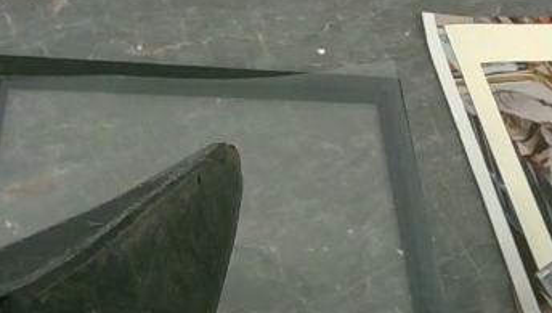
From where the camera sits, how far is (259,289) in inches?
21.12

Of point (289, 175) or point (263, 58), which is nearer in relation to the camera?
point (289, 175)

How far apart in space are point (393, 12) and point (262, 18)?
13.7 centimetres

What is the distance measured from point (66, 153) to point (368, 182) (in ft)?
0.755

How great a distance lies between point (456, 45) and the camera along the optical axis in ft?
2.266

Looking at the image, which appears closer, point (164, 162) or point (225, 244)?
point (225, 244)

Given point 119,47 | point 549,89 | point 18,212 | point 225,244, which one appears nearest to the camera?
point 225,244

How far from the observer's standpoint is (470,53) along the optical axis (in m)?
0.690

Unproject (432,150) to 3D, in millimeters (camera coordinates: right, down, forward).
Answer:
(141, -5, 623)

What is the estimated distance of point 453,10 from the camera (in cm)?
71.6

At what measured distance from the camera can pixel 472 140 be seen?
2.086 feet

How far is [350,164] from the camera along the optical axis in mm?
600

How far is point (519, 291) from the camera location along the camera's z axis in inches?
22.45

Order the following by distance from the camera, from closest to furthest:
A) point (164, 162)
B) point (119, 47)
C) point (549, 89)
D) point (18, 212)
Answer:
point (18, 212)
point (164, 162)
point (119, 47)
point (549, 89)

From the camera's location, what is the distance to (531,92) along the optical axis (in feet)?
2.233

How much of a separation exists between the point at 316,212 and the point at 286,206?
0.025m

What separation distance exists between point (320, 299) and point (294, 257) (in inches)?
1.46

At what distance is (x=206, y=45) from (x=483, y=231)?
0.956 feet

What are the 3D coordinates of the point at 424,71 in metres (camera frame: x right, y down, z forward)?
(0.144, -0.082, 0.667)

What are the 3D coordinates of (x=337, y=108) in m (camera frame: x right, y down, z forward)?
(0.056, -0.043, 0.625)

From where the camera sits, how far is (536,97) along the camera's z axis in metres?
0.679

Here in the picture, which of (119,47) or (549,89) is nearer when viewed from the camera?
(119,47)

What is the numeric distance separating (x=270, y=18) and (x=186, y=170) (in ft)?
1.787
